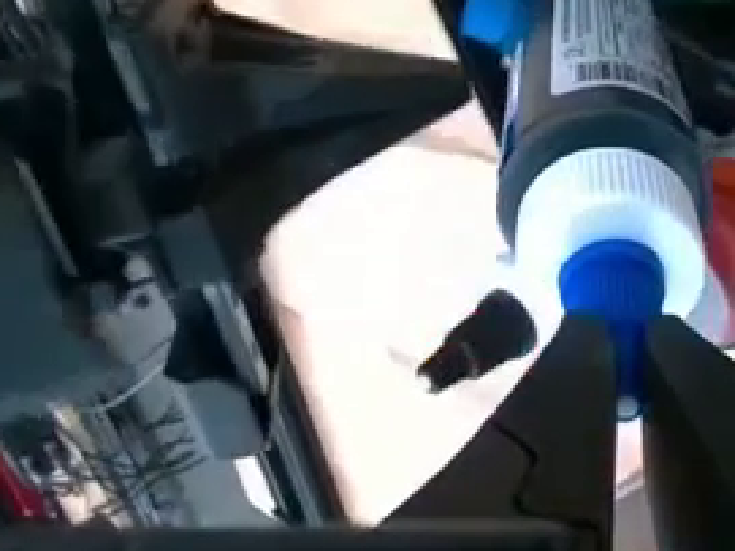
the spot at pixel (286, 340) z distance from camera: 58.2 cm.
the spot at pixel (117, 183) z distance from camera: 22.5 cm.
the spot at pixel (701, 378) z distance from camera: 8.2 cm.
